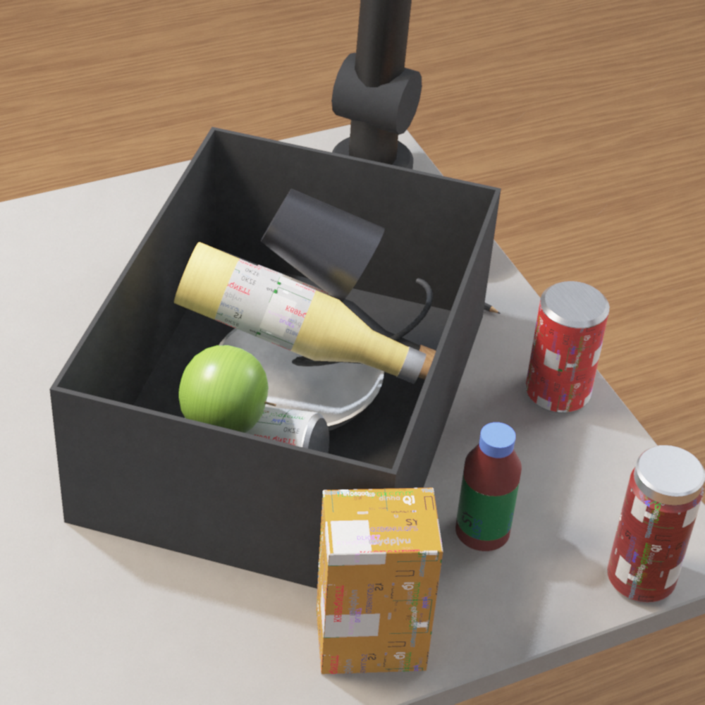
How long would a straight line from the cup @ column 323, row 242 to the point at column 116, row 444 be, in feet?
Looks like 0.9 ft.
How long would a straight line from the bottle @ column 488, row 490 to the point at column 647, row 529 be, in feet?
Looks like 0.5 ft.
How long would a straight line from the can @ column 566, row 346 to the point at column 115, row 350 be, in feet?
Looks like 1.4 ft.
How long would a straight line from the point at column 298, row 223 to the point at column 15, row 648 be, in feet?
Looks like 1.5 ft.
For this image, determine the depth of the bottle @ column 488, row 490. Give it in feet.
Looks like 4.6 ft.
